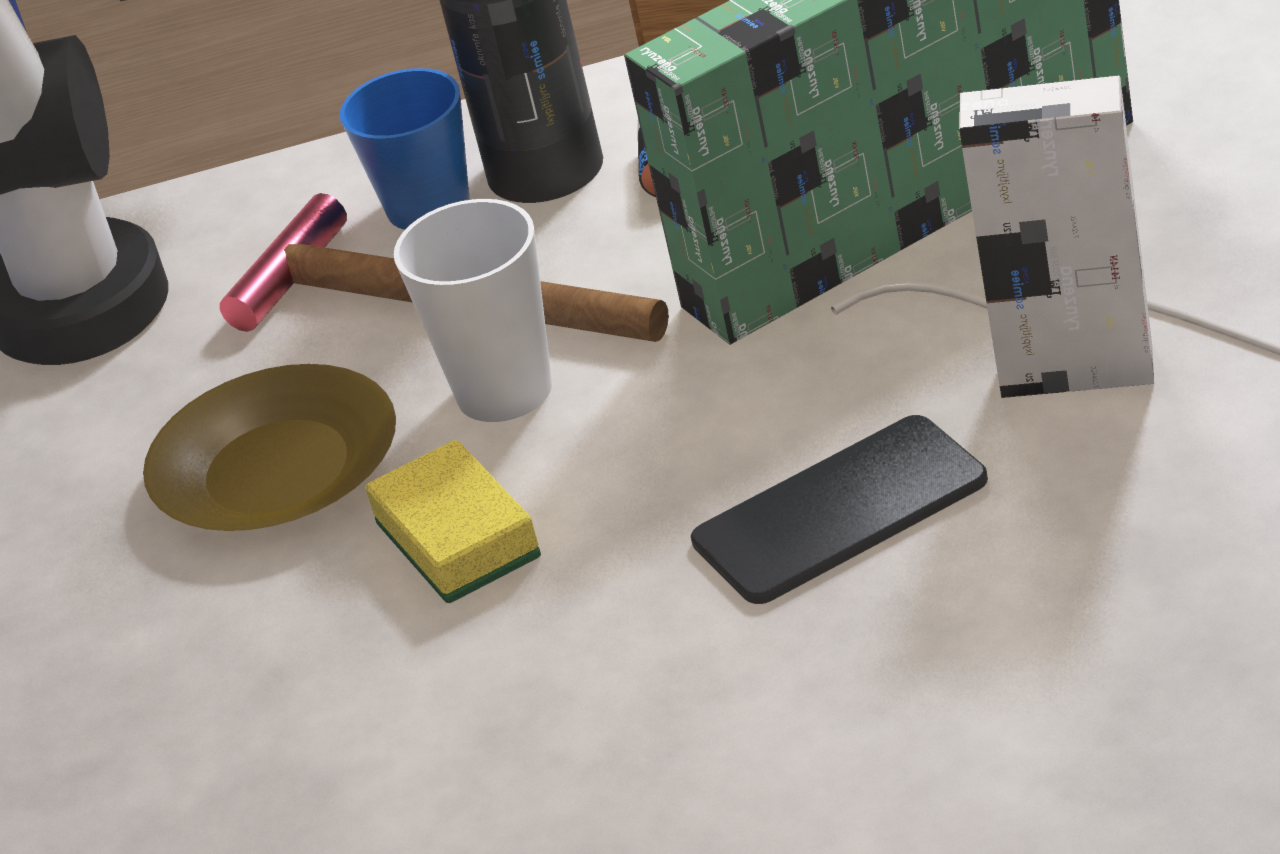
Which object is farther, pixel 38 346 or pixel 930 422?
pixel 38 346

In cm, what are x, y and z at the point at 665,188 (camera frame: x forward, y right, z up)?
(194.4, 1.5, 13.7)

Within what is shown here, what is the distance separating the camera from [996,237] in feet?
5.968

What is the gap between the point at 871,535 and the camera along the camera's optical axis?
5.928 ft

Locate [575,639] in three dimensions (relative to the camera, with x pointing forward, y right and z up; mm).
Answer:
(1799, -34, -113)

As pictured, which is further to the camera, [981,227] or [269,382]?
[269,382]

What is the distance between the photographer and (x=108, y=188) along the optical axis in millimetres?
4016

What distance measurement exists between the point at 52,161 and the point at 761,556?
1.683ft

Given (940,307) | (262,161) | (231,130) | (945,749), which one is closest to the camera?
(945,749)

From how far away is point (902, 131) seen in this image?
1971 mm

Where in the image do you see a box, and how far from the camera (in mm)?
[832,132], 1942 mm

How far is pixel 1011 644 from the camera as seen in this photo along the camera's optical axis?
5.683 feet

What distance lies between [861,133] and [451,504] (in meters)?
0.328

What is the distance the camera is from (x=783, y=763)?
5.565 ft

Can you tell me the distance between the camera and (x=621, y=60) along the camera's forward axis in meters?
2.241

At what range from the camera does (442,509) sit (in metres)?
1.859

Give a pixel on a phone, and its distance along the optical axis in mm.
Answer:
(838,508), 1829 mm

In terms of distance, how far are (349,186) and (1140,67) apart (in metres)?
0.511

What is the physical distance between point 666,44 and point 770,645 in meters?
0.360
